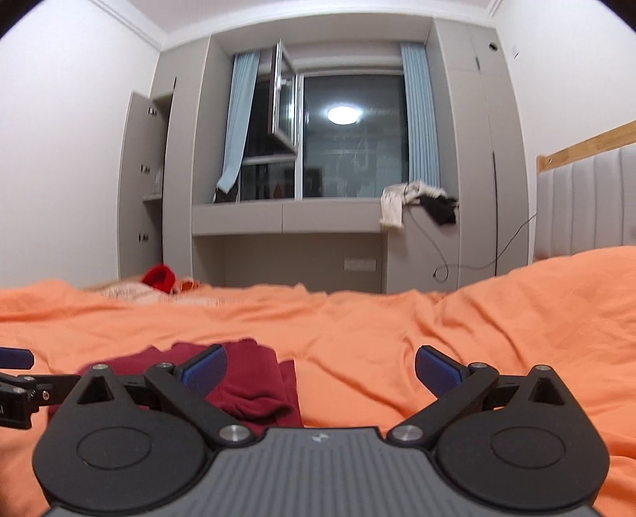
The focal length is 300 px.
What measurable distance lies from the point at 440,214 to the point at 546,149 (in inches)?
33.52

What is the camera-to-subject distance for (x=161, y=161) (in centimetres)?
222.2

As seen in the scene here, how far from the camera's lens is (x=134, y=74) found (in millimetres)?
1659

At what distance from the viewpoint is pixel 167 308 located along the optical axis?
25.98 inches

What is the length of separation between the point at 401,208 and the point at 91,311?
1.644 m

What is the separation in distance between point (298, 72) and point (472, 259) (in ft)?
7.590

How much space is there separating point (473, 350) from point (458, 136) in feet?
5.892

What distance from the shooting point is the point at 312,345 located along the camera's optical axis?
18.83 inches

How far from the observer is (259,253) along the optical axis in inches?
97.03

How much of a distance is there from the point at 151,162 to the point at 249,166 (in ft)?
3.072

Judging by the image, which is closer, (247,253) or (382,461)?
(382,461)

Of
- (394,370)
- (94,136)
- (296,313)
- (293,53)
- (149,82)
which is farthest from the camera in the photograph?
(293,53)

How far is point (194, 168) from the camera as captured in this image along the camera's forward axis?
1972mm

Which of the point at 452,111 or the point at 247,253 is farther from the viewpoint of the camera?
the point at 247,253

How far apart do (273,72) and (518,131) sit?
1872mm

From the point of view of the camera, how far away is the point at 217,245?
7.691 feet

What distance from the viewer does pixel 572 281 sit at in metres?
0.359

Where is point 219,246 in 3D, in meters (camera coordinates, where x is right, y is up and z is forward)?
(-0.864, 0.268, 2.380)

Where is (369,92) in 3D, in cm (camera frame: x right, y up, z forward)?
(46.7, 182.7, 246.7)

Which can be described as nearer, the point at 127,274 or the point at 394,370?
the point at 394,370

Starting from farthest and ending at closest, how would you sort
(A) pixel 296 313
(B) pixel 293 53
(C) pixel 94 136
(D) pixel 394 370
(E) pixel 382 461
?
1. (B) pixel 293 53
2. (C) pixel 94 136
3. (A) pixel 296 313
4. (D) pixel 394 370
5. (E) pixel 382 461

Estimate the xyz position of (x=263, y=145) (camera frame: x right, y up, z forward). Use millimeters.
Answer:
(-548, 1248, 2542)

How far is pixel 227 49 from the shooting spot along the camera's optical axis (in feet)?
6.761
